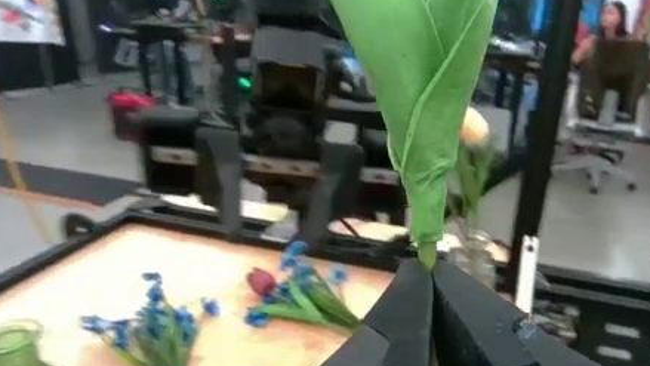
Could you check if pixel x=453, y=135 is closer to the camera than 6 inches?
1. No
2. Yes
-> 2
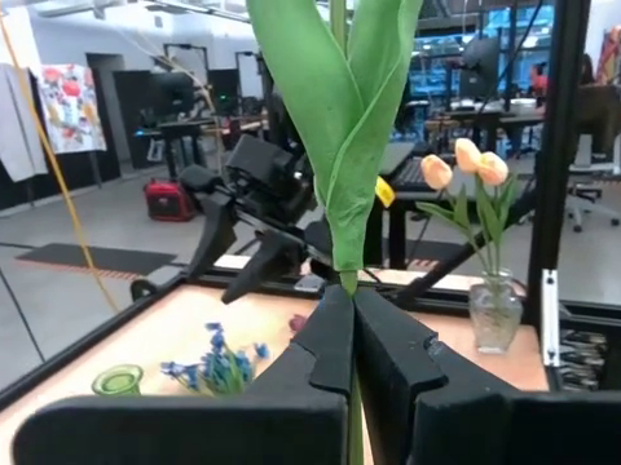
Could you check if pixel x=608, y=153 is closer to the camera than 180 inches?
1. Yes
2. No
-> 1
